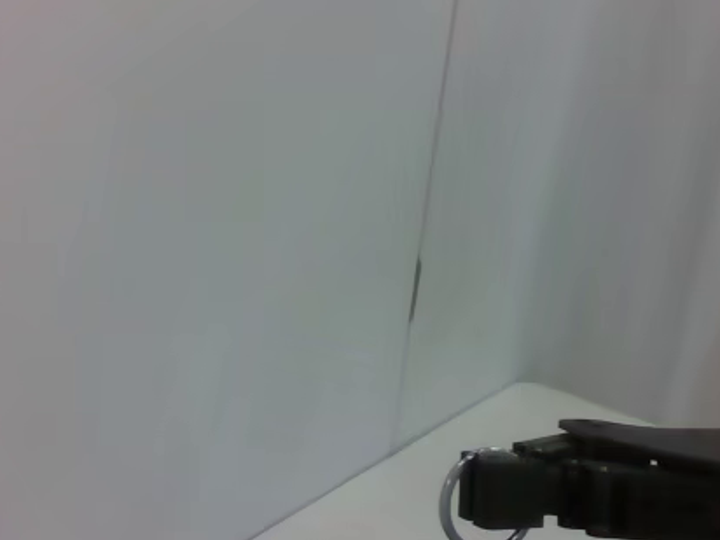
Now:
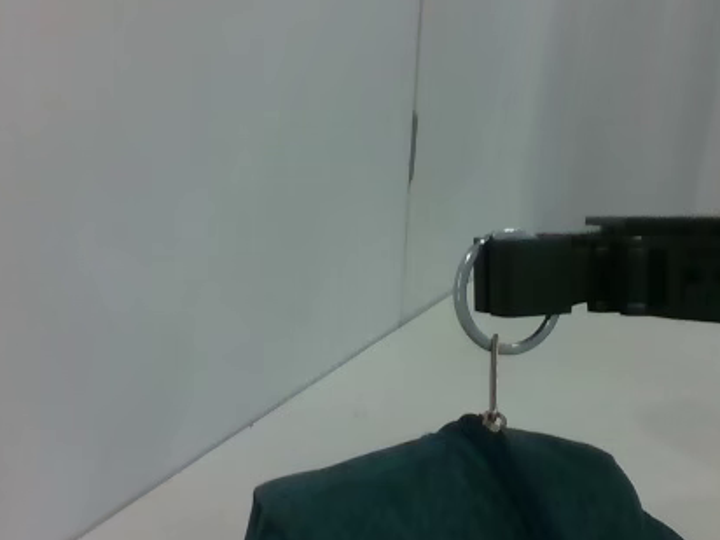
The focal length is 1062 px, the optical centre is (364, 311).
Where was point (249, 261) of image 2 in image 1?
[255, 393]
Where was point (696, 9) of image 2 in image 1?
[688, 168]
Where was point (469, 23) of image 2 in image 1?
[474, 182]
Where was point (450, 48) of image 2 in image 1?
[455, 204]
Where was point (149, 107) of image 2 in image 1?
[181, 257]
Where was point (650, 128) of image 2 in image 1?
[639, 275]
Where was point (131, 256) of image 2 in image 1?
[151, 387]
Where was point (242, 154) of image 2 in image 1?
[259, 297]
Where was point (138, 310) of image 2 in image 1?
[152, 436]
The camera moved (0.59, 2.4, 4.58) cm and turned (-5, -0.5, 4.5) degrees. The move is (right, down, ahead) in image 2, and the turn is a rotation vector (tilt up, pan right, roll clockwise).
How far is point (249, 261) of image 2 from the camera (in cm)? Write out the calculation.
Same point in image 1: (255, 393)
Lens distortion: small
Corrected for the turn = (255, 393) rotated by (5, 0.5, -4.5) degrees = (268, 308)
Parallax in y = 308 - 261 = 47 px
Pixels from centre = 308 - 311 = -3 px
Depth = (focal length × move down - pixels from centre × move ahead) / parallax = (1062 × 2.4 - (-3) × 4.58) / 47 = (2548.8 - (-13.74)) / 47 = 2562.54 / 47 = 54.5 cm
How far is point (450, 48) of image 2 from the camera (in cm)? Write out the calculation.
Same point in image 1: (455, 204)
Lens distortion: small
Corrected for the turn = (455, 204) rotated by (5, 0.5, -4.5) degrees = (453, 102)
Parallax in y = 102 - 48 = 54 px
Pixels from centre = 102 - 311 = -209 px
Depth = (focal length × move down - pixels from centre × move ahead) / parallax = (1062 × 2.4 - (-209) × 4.58) / 54 = (2548.8 - (-957.22)) / 54 = 3506.02 / 54 = 64.9 cm
